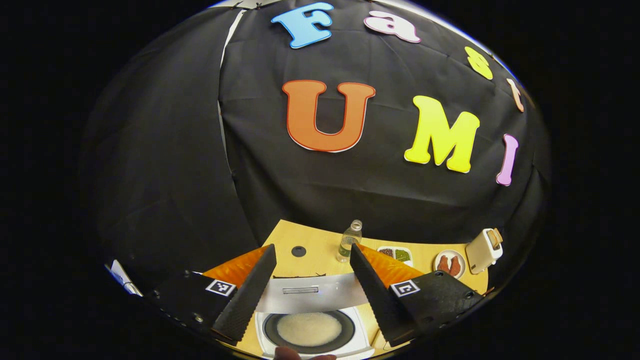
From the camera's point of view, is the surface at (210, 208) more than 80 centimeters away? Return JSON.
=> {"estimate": false}
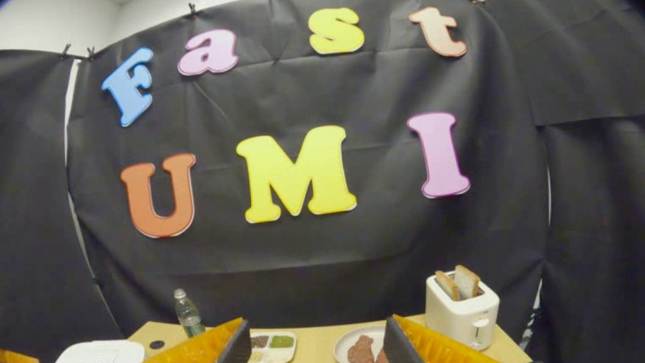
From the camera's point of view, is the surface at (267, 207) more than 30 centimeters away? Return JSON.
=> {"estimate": true}
